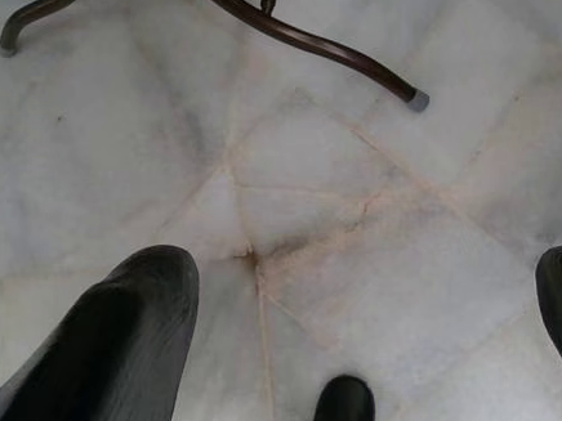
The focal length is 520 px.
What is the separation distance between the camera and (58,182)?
753 millimetres

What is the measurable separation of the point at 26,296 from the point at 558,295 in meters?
0.752

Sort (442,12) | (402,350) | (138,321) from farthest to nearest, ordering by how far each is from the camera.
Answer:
(442,12), (402,350), (138,321)

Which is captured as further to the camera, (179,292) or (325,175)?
(325,175)

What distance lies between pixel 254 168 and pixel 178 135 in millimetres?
121

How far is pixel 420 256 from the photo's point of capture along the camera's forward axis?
642mm

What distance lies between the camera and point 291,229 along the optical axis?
2.215 feet

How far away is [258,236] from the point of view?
0.680 metres

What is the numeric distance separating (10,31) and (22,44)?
0.217 ft

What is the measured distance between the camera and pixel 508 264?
625 millimetres

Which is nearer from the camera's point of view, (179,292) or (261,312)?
(179,292)

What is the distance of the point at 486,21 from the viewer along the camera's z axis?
70.3 centimetres

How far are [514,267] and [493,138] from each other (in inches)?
6.55

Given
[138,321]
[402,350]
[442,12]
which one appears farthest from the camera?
[442,12]

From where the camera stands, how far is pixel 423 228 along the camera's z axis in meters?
0.650

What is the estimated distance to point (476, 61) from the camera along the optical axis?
691 millimetres

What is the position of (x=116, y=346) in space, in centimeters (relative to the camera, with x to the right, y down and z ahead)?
(-2.1, 1.7, 6.6)

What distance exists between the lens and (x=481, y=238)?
0.637 m

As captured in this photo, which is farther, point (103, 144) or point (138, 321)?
point (103, 144)

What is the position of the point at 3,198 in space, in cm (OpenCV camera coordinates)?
(-40.2, -1.6, 76.6)

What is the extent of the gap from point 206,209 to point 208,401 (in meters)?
0.245

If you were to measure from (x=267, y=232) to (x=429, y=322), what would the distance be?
0.232 m

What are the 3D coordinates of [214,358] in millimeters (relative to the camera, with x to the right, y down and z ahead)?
(-83, 187, 655)
